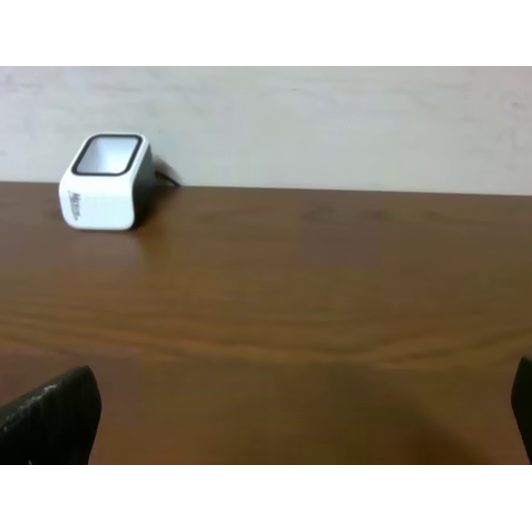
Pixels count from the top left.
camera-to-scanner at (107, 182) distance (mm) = 466
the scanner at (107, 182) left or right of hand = left
